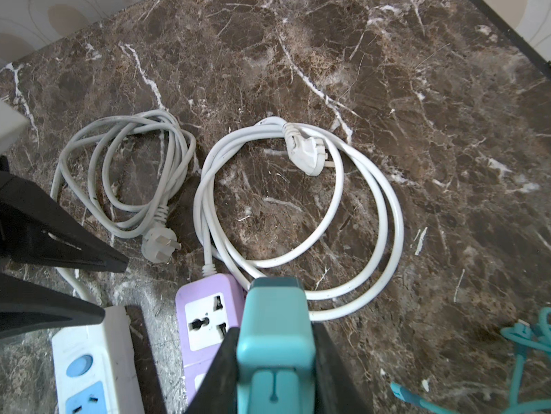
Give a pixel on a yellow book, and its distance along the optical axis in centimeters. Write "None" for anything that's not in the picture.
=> None
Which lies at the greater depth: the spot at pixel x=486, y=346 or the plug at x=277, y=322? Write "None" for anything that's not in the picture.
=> The spot at pixel x=486, y=346
